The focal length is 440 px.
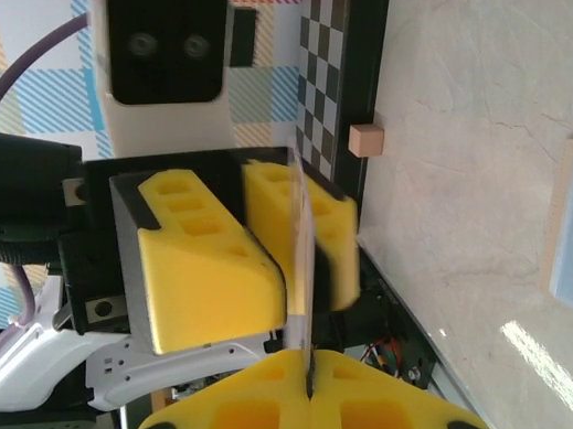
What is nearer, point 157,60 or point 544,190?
point 157,60

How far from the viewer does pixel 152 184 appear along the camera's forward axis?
13.4cm

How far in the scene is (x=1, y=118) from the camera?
0.583 metres

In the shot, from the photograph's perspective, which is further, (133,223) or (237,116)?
(237,116)

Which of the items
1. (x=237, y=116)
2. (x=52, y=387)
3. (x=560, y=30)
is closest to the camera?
(x=560, y=30)

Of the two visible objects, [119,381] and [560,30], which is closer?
[560,30]

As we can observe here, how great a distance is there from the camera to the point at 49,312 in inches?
12.44

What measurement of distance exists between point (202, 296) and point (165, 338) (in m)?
0.017

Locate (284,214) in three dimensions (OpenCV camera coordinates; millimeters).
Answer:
(-1, 0, 126)

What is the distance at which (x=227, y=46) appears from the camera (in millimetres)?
159

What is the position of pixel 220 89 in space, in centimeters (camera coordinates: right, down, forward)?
(-2.5, -4.8, 16.7)

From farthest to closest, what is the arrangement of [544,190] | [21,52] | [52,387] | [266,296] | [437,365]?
[21,52] → [437,365] → [52,387] → [544,190] → [266,296]

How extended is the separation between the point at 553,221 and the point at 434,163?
14.0 centimetres

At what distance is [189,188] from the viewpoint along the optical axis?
0.136 meters

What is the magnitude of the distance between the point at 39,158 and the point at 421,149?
0.326m

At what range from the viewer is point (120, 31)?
0.467 feet

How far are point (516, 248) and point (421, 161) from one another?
0.459ft

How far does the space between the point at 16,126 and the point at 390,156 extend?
0.495 metres

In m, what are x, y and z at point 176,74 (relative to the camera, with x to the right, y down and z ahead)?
(-0.040, -0.050, 0.157)

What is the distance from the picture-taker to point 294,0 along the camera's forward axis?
2.005ft

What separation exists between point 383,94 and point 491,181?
0.193 m

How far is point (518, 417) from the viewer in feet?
1.065

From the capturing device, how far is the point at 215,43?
15.7 cm
